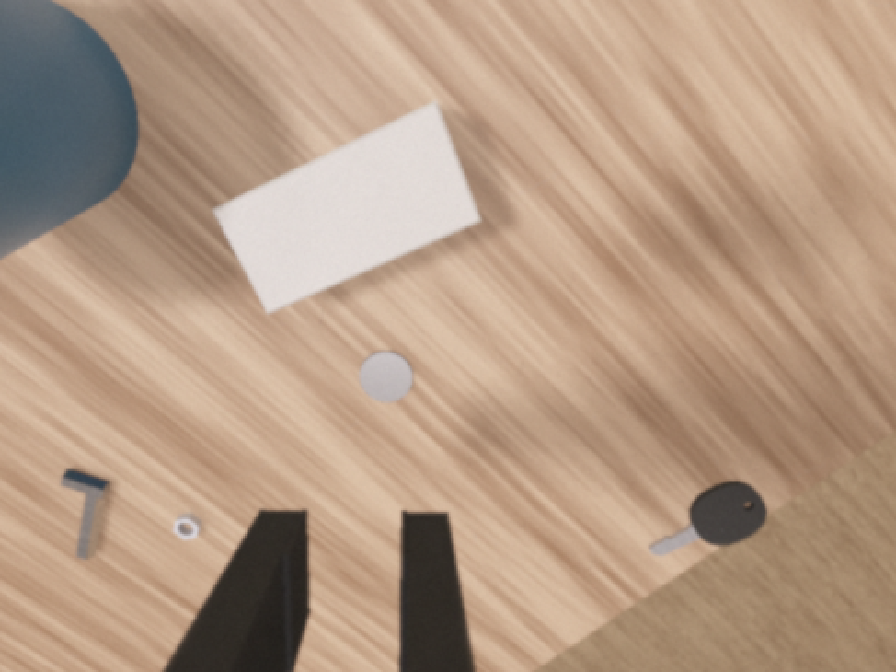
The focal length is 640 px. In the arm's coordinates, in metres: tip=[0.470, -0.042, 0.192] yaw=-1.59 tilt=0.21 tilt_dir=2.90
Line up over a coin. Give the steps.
Coin: at (385, 376)
Where the gripper would land: (392, 371)
Offset right in the picture ≈ -0.003 m
Offset up in the picture ≈ -0.001 m
Picture right, in the arm's axes = (cos(yaw), sin(yaw)) = (cos(-1.59), sin(-1.59)) = (-0.019, -1.000)
Picture up, in the arm's axes = (-sin(yaw), cos(yaw)) = (1.000, -0.019)
Move = offset right × picture right + offset up × picture up = -0.003 × (-0.019, -1.000) + (-0.001) × (1.000, -0.019) = (-0.001, 0.003) m
New position = tip + move = (0.470, -0.042) + (-0.001, 0.003) = (0.469, -0.039) m
Length of the move = √((-0.001)² + 0.003²) = 0.003 m
Lined up before the move (within 0.02 m)? 0.003 < 0.02, so yes
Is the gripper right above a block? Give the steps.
Block: at (350, 210)
Where the gripper would land: (392, 371)
Offset right in the picture ≈ -0.009 m
Offset up in the picture ≈ 0.062 m
Picture right, in the arm's axes = (cos(yaw), sin(yaw)) = (cos(-1.59), sin(-1.59)) = (-0.019, -1.000)
Picture up, in the arm's axes = (-sin(yaw), cos(yaw)) = (1.000, -0.019)
Move = offset right × picture right + offset up × picture up = -0.009 × (-0.019, -1.000) + 0.062 × (1.000, -0.019) = (0.062, 0.008) m
New position = tip + move = (0.470, -0.042) + (0.062, 0.008) = (0.532, -0.034) m
Length of the move = √(0.062² + 0.008²) = 0.063 m
Lined up (within 0.02 m)? 0.063 ≥ 0.02, so no
